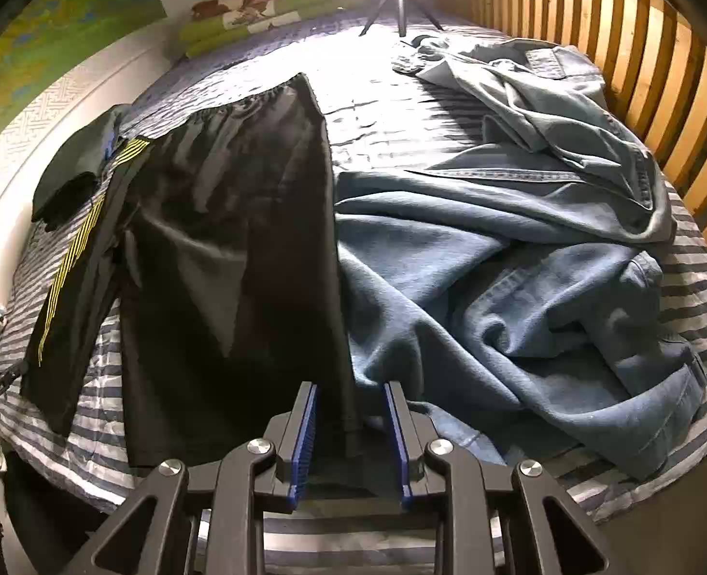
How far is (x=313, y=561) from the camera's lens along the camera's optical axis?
0.10m

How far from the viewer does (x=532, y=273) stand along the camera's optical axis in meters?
0.15

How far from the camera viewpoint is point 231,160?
270 millimetres

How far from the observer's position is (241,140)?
0.29 m

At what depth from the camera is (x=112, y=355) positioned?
0.20 metres

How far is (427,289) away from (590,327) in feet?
0.33

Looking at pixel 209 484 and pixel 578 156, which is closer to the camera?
pixel 209 484

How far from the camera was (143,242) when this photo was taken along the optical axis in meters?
0.23

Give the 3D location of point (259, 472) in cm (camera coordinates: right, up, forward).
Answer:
(-2.5, -4.9, 6.6)

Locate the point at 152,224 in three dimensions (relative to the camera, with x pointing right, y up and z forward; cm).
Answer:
(-19.2, 6.5, 23.6)

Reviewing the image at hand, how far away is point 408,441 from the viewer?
7.7 cm

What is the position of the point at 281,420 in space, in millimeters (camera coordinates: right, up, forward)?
(-24, -44, 91)

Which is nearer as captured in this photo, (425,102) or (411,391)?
(411,391)

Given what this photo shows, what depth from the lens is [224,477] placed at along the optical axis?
0.193ft

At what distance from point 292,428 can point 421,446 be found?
40 millimetres

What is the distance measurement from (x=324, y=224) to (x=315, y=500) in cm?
15.9

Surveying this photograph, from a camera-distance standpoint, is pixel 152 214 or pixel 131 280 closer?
pixel 131 280

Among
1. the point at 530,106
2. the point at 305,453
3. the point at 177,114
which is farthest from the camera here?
the point at 177,114

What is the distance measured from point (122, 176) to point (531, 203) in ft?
1.72

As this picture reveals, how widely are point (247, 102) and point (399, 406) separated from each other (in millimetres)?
425

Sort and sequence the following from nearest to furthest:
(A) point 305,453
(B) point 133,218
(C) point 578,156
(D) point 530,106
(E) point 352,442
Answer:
1. (A) point 305,453
2. (E) point 352,442
3. (C) point 578,156
4. (D) point 530,106
5. (B) point 133,218

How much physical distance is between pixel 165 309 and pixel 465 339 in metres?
0.20

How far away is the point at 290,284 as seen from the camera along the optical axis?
0.555 feet
